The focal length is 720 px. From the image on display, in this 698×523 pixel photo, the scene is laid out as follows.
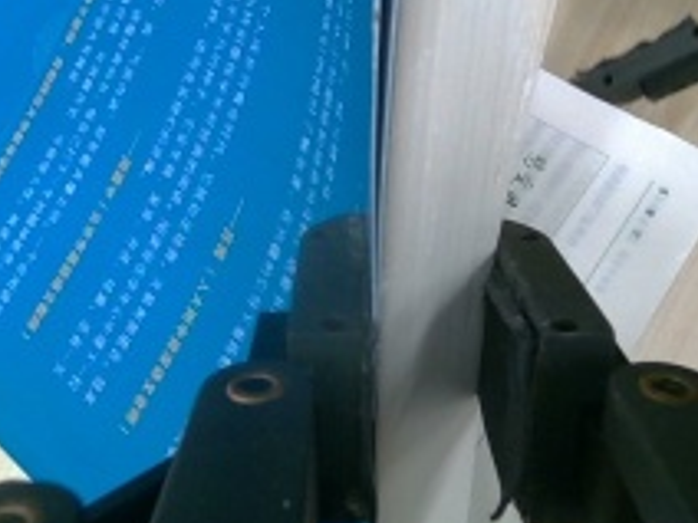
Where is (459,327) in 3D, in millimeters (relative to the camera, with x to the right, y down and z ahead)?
(14, 9, 94)

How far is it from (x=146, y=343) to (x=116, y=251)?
0.030 metres

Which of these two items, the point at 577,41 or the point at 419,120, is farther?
the point at 577,41

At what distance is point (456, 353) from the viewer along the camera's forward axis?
9.5 cm

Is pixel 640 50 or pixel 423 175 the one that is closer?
pixel 423 175

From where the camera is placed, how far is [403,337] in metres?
0.091

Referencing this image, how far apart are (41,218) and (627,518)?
20.6 centimetres

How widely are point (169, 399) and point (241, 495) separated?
15.8 cm

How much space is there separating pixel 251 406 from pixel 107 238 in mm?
164

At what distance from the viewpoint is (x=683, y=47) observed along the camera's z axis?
203 mm

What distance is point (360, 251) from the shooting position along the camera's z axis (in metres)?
0.100

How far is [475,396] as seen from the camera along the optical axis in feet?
0.329

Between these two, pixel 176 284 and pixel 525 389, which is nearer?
pixel 525 389

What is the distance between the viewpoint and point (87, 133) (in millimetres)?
223

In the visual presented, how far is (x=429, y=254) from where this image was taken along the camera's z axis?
0.088m

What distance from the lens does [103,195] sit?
0.220 m

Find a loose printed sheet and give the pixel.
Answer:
[614,189]

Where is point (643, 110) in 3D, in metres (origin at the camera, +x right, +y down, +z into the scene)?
(0.106, -0.055, 0.255)
